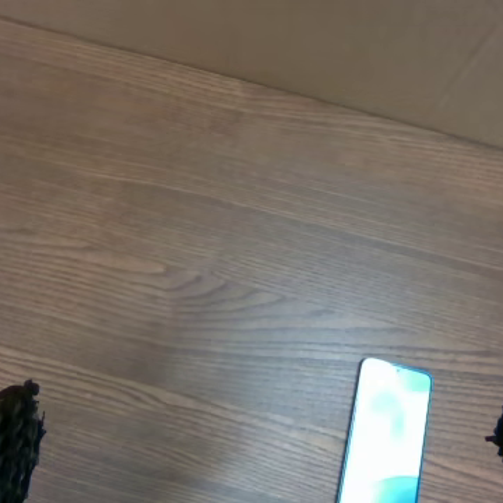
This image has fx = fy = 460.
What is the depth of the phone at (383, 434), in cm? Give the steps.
Physical size ≈ 7.7 cm
Opposite edges: (349, 429), (423, 441)
Size in pixels = sqrt((423 - 349)^2 + (441 - 429)^2) = 75 px
Distance = focal length * physical size / size in pixels = 460 * 7.7 / 75 = 47.2 cm
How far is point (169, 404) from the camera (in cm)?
44.8
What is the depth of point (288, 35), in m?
0.489
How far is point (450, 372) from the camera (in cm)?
48.1
